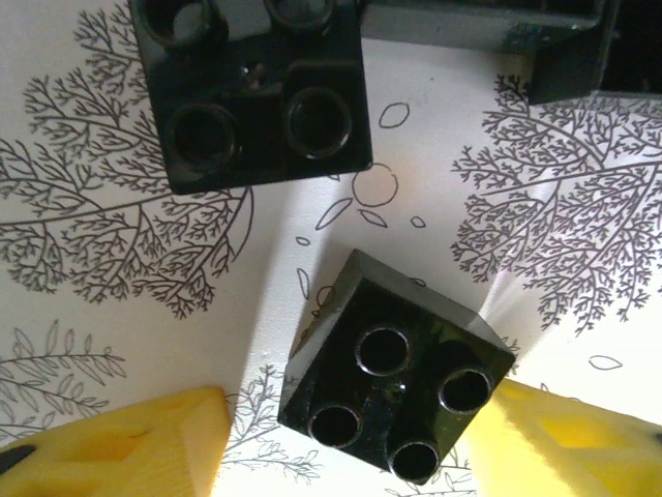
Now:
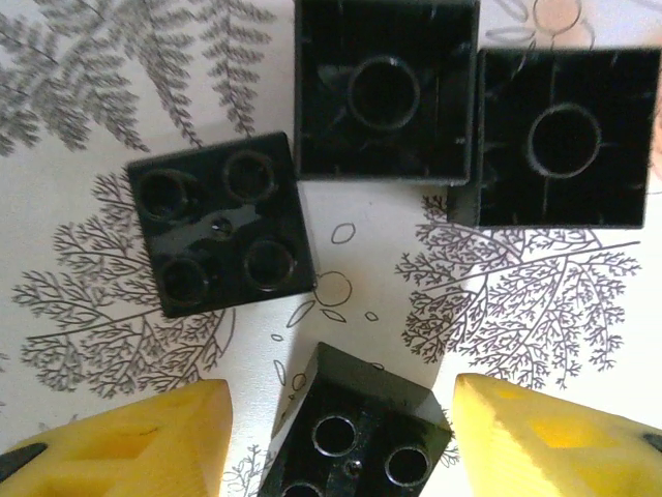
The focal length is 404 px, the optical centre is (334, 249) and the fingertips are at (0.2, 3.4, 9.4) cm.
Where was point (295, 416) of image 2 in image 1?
[330, 328]
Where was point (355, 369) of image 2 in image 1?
[399, 280]
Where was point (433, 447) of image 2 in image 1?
[495, 371]
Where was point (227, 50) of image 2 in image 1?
out of view
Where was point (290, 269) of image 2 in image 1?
[344, 132]
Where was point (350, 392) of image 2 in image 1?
[402, 302]
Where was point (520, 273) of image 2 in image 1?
[599, 182]
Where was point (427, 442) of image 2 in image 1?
[489, 365]
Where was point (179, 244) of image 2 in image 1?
[196, 90]
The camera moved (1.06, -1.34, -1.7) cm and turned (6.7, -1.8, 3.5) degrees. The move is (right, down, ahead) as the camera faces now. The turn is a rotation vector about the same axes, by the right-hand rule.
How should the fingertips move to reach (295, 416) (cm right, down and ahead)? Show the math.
In image 1: (330, 328)
Lens distortion: small
Corrected for the turn = (330, 328) rotated by (-6.7, 1.8, -3.5) degrees = (349, 378)
Shift in x = 349 - 295 = 54 px
Pixels from centre = 349 - 334 = 15 px
Depth = (focal length × move right - pixels from centre × move ahead) / shift = (404 × 1.06 - 15 × (-1.7)) / 54 = (428.24 - (-25.5)) / 54 = 453.74 / 54 = 8.4 cm
Right of the camera = (x - centre x) × depth / focal length = (295 - 334) × 8.4 / 404 = -0.8 cm
Down from the camera = (y - centre y) × depth / focal length = (416 - 249) × 8.4 / 404 = 3.5 cm
Offset = (right, down, depth) - fingertips = (-0.8, 3.5, 8.4) - (0.2, 3.4, 9.4) = (-1.0, 0.1, -1.0) cm
Between the fingers? yes
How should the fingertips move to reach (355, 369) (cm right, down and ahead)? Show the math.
In image 1: (399, 280)
Lens distortion: small
Corrected for the turn = (399, 280) rotated by (-6.7, 1.8, -3.5) degrees = (416, 324)
Shift in x = 416 - 355 = 61 px
Pixels from centre = 416 - 334 = 82 px
Depth = (focal length × move right - pixels from centre × move ahead) / shift = (404 × 1.06 - 82 × (-1.7)) / 61 = (428.24 - (-139.4)) / 61 = 567.64 / 61 = 9.3 cm
Right of the camera = (x - centre x) × depth / focal length = (355 - 334) × 9.3 / 404 = 0.5 cm
Down from the camera = (y - centre y) × depth / focal length = (369 - 249) × 9.3 / 404 = 2.8 cm
Offset = (right, down, depth) - fingertips = (0.5, 2.8, 9.3) - (0.2, 3.4, 9.4) = (0.3, -0.6, -0.1) cm
Between the fingers? yes
